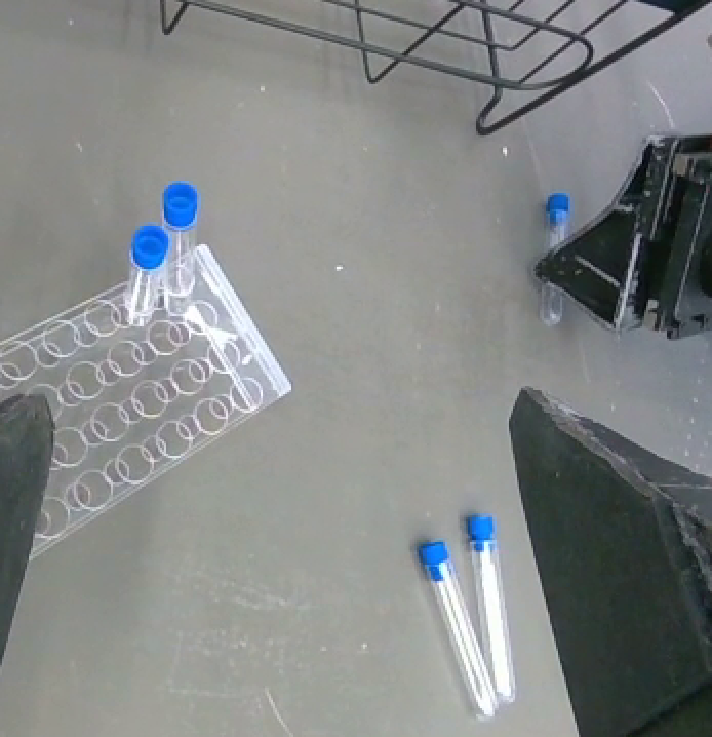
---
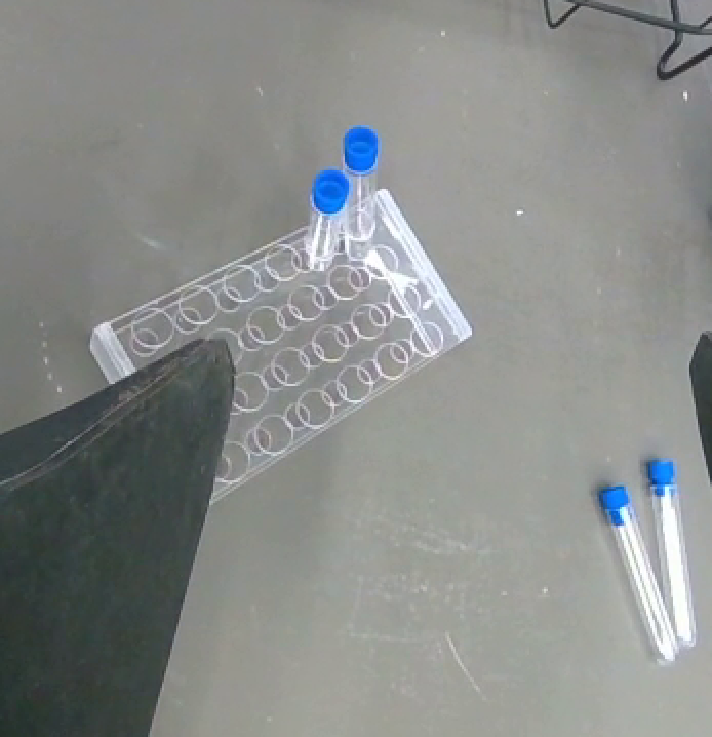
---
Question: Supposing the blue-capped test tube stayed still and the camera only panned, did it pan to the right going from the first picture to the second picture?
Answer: No.

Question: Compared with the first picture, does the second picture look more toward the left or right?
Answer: Left.

